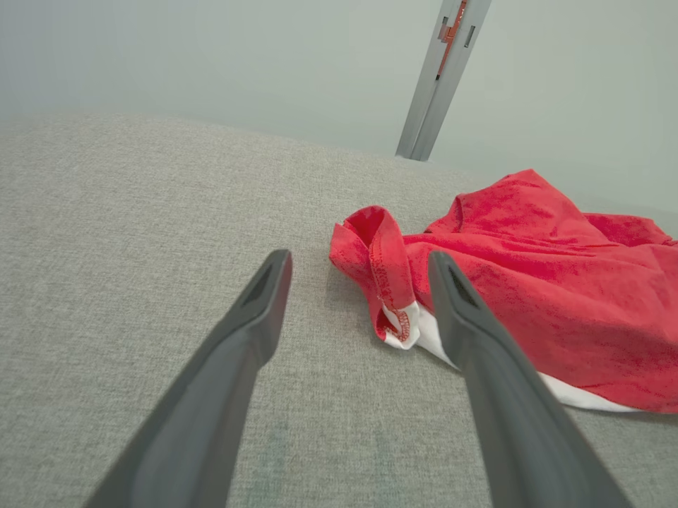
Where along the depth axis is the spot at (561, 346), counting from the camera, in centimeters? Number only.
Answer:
18.0
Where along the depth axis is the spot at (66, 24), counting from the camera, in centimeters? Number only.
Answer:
55.7
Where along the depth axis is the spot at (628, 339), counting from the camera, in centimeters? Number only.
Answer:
17.3
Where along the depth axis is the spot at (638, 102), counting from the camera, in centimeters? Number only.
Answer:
64.8
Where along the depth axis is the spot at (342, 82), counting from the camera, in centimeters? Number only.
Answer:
62.7
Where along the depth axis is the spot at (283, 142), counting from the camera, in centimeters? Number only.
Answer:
38.3
